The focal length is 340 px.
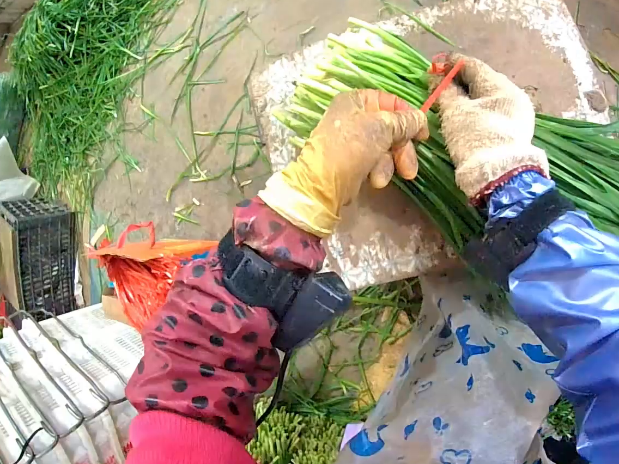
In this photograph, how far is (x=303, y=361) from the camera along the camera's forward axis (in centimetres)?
79.0

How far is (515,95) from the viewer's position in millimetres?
214

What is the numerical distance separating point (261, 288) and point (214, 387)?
0.08m

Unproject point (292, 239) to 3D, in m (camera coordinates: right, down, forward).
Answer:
(-0.011, 0.005, 0.226)

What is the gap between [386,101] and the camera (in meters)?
0.25

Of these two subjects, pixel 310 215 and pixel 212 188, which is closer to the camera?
pixel 310 215

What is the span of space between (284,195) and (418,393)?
0.21m

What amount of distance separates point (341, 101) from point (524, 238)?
0.17m

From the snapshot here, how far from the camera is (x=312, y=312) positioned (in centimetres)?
23.6

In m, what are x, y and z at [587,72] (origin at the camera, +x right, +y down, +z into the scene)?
(0.317, -0.211, 0.266)

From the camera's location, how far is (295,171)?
0.760 feet

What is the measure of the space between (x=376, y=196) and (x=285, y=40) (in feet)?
1.75

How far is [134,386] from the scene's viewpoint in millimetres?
201

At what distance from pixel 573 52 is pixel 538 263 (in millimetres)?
303

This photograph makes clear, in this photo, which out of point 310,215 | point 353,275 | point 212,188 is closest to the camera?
point 310,215

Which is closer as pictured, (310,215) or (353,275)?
(310,215)

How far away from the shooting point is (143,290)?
608 millimetres

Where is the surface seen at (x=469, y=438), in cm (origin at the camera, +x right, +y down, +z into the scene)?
(10.6, 14.6, 18.2)

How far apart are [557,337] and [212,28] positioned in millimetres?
976

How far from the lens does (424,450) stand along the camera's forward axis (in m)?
0.20

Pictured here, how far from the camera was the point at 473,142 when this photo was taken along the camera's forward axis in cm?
22.7

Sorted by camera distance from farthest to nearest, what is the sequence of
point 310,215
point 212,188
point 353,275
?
point 212,188, point 353,275, point 310,215
